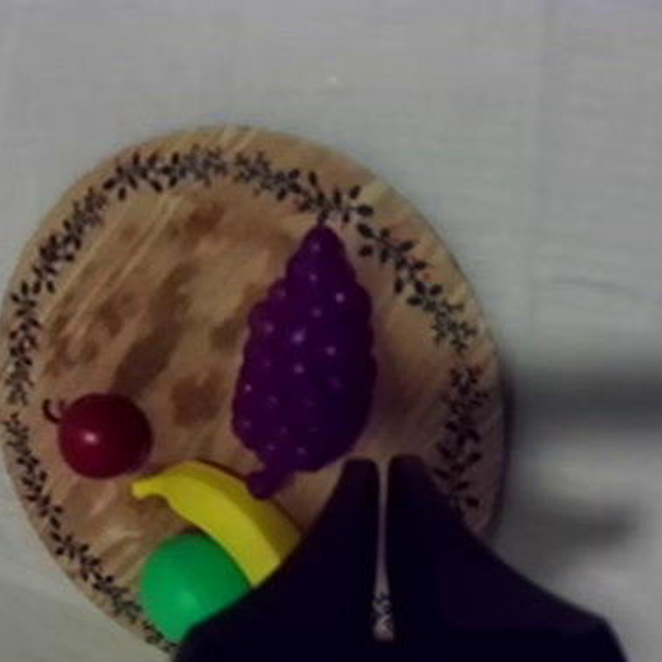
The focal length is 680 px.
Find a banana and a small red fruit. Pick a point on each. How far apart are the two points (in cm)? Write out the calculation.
Banana: at (243, 523), depth ~ 34.6 cm
Small red fruit: at (102, 428), depth ~ 35.8 cm
Offset across the image ~ 9.5 cm
Depth offset = 35.8 - 34.6 = 1.2 cm
Total distance = sqrt(offset across the image**2 + depth offset**2) = sqrt(9.5**2 + 1.2**2) = 9.6 cm
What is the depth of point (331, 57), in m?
0.35
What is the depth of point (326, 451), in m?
0.33
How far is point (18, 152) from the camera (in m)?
0.40
